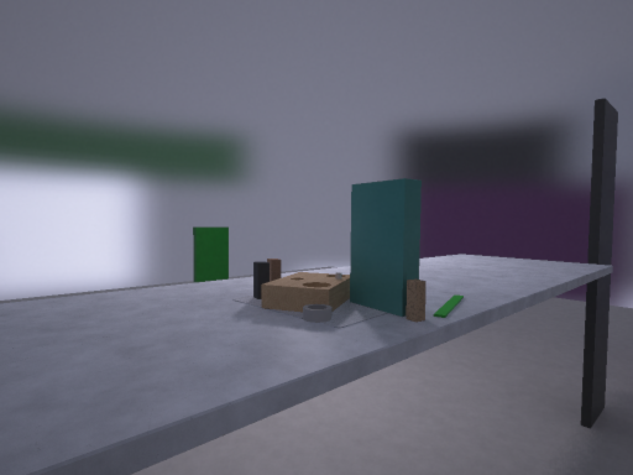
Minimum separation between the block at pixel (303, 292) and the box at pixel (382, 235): 0.4 inches
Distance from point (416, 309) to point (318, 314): 6.2 inches
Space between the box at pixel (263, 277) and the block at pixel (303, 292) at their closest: 1.0 inches
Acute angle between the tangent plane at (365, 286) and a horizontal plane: 90°
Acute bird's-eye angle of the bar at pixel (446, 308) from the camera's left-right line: 60°
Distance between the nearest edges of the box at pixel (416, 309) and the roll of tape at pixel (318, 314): 4.9 inches
